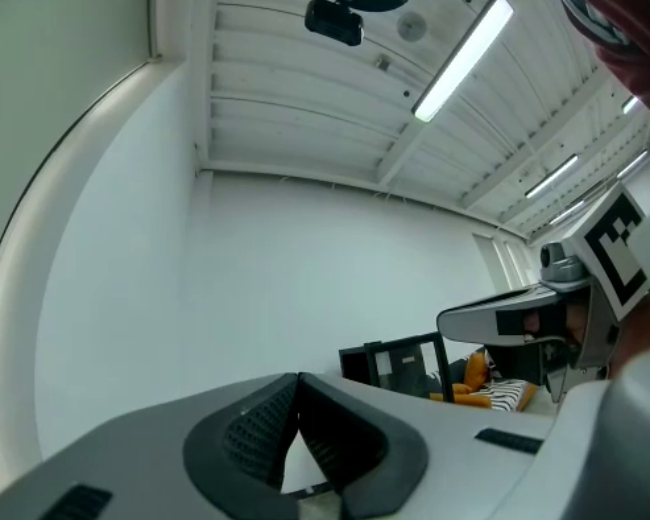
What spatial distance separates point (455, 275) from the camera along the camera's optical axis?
9.003ft

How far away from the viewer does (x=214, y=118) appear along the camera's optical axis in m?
1.547

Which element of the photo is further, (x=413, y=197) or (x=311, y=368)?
(x=413, y=197)

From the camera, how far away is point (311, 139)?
2.037m

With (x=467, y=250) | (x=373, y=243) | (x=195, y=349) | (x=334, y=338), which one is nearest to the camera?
(x=195, y=349)

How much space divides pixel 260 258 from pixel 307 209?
81.7 centimetres

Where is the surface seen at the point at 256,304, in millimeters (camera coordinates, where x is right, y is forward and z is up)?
(-549, 1506, -354)

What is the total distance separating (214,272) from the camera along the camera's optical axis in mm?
1476

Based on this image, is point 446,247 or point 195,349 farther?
point 446,247

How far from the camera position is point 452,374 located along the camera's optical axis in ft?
5.765

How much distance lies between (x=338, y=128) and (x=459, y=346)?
113.64 inches

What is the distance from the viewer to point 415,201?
10.381 feet

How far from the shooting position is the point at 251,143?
74.97 inches

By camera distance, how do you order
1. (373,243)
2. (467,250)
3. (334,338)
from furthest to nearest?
(467,250)
(373,243)
(334,338)

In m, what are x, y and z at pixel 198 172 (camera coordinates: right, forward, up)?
(-1.307, 1.784, 0.967)

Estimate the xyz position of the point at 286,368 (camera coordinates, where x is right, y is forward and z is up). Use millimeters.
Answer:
(-280, 1374, -839)

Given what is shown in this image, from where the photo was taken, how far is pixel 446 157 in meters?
2.567

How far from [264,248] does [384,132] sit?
188.8cm

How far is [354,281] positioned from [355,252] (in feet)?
1.129

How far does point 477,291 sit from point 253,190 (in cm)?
354.0

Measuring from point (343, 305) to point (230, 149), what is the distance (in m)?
2.037

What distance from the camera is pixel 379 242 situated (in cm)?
237.7

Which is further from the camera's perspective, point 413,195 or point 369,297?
point 413,195
